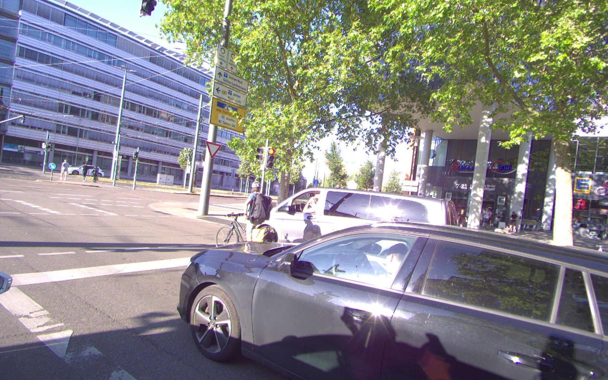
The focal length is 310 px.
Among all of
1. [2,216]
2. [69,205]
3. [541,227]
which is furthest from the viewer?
[541,227]

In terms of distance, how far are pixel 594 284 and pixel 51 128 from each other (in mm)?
64134

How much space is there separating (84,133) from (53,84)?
7.97 m

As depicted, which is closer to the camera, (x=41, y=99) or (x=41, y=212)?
(x=41, y=212)

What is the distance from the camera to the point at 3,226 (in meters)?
7.08

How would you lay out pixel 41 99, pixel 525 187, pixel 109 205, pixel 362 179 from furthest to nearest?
pixel 41 99 → pixel 362 179 → pixel 525 187 → pixel 109 205

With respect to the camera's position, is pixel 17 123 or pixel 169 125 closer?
pixel 17 123

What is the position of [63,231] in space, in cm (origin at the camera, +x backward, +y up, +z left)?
(-747, -75, 578)

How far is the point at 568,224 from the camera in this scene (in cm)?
1114

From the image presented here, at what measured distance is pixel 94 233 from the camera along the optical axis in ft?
25.3

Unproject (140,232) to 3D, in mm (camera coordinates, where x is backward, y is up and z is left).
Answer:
(-8768, -919, 4622)

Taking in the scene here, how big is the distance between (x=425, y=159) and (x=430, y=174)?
4941 mm

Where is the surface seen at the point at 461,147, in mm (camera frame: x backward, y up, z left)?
(-39520, 6204, -19711)

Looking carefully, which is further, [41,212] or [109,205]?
[109,205]

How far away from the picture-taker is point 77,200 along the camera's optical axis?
47.6ft

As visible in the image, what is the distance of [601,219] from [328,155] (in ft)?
104

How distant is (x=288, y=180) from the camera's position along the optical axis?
17.8 meters

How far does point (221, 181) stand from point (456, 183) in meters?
59.2

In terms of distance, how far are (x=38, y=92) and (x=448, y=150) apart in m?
59.8

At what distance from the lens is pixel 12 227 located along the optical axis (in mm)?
7097

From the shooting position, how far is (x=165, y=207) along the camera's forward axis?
1685cm

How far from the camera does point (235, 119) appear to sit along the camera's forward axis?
15.4 meters

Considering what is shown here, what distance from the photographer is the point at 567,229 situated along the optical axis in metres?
11.1
